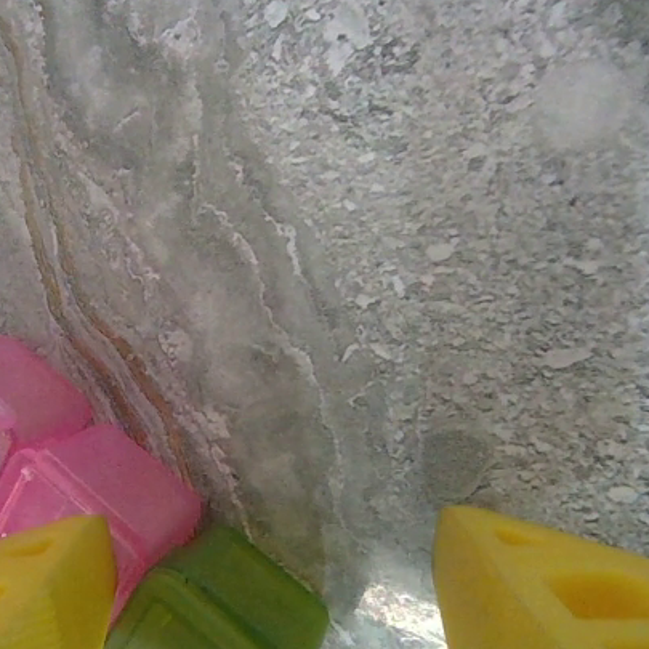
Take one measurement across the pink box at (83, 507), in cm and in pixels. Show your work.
Physical size ~ 3.0 cm
Edge pixels: (3, 466), (167, 551)
Size in pixels = sqrt((167 - 3)**2 + (551 - 466)**2) = 185 px
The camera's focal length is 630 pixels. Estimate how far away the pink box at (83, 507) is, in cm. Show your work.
Distance from the camera = focal length * physical size / size in pixels = 630 * 3.0 / 185 = 10.2 cm
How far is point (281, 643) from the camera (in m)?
0.091
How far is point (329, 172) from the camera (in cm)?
9.9
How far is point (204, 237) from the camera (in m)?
0.108
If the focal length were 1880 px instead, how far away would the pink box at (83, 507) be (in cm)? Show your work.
Distance from the camera = focal length * physical size / size in pixels = 1880 * 3.0 / 185 = 30.5 cm
